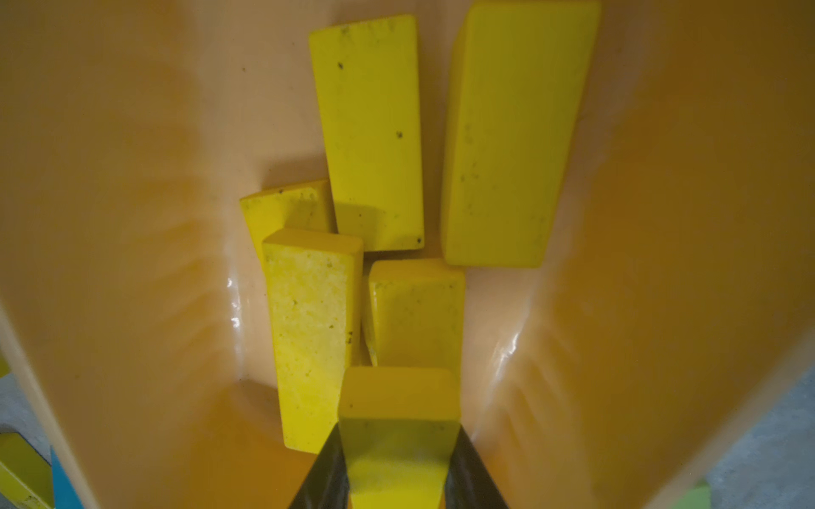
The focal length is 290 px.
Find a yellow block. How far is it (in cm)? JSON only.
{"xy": [363, 55], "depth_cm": 7.7}
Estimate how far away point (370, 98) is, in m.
0.081
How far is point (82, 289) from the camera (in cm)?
7.8
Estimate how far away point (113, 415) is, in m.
0.093
